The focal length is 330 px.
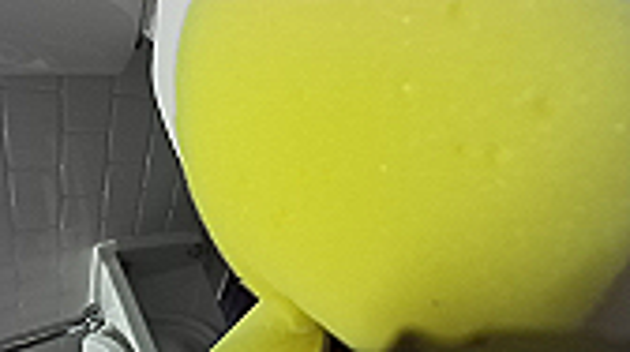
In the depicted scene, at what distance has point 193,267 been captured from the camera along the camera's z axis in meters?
1.020

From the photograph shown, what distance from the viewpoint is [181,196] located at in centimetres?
88.8

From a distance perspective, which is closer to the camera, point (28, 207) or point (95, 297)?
point (28, 207)

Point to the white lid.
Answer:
(166,80)

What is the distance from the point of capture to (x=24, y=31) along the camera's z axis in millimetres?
347

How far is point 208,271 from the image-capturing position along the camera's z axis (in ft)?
3.596

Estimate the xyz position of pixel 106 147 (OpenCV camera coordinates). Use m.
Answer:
(-0.416, -0.065, 0.682)

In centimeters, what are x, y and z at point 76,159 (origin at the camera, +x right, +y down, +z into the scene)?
(-46.3, -4.0, 65.8)

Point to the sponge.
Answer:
[403,162]

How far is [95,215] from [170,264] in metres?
0.278

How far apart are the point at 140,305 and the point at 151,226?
212mm

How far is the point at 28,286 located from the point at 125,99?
0.532m

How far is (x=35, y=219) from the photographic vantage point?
0.683m

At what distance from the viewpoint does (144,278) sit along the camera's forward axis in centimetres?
93.6

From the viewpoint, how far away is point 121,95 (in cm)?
63.5

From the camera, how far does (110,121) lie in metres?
0.653

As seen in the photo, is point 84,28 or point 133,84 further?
point 133,84

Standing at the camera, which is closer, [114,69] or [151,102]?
[114,69]

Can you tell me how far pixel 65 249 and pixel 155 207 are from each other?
0.216 meters
